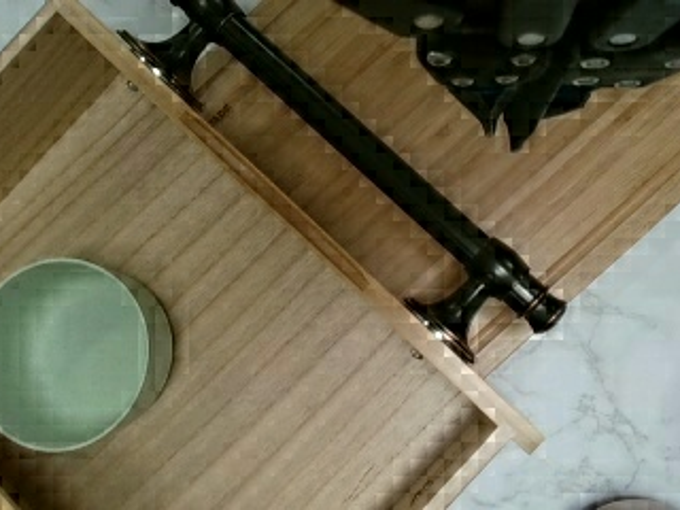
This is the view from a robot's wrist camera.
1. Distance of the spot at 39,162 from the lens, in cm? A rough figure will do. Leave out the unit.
48
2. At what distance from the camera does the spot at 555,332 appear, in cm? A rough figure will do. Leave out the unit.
44
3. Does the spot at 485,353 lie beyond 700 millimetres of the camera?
No
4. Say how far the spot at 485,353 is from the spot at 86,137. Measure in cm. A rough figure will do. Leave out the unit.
32
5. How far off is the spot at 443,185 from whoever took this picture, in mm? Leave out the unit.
443
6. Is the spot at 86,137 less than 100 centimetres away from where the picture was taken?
Yes
